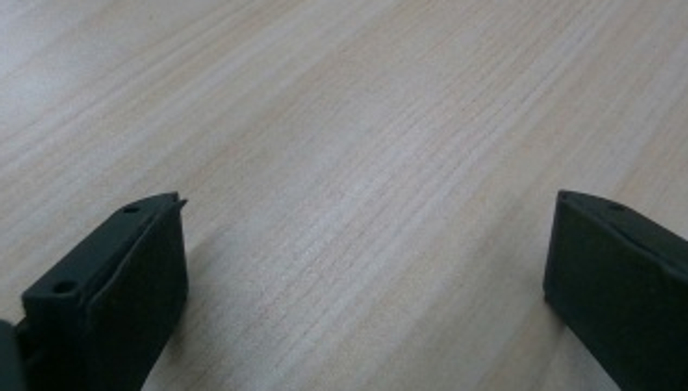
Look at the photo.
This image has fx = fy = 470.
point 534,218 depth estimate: 116 millimetres
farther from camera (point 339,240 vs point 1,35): point 1,35
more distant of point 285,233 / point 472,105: point 472,105
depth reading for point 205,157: 119 millimetres
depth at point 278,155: 121 millimetres
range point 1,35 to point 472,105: 140 millimetres
